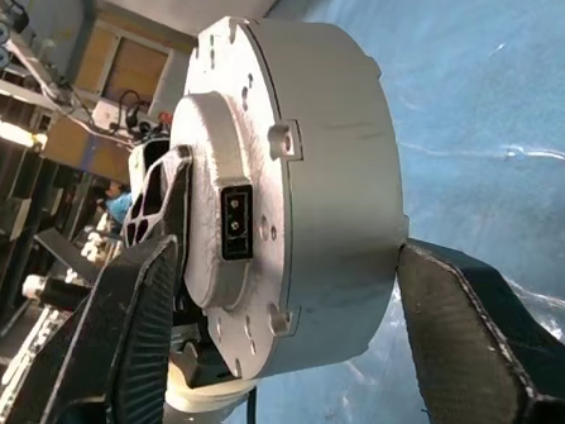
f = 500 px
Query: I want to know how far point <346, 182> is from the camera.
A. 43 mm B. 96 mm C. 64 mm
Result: B
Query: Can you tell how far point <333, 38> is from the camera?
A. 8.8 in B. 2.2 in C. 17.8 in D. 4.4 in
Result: D
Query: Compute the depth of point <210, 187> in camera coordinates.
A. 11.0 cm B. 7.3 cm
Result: A
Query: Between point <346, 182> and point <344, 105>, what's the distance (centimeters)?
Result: 1.6 cm
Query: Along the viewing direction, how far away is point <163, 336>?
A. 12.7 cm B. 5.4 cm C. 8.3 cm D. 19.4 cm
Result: C
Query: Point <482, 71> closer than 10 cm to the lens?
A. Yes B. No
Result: B
